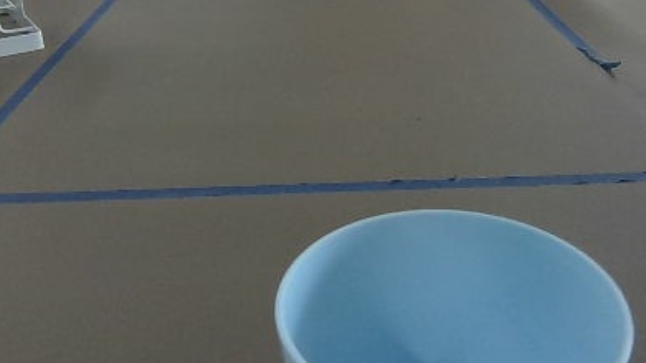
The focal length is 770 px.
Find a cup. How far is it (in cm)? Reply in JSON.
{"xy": [455, 342], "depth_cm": 21.0}
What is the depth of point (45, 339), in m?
0.287
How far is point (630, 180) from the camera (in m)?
0.395
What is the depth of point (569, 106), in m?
0.488
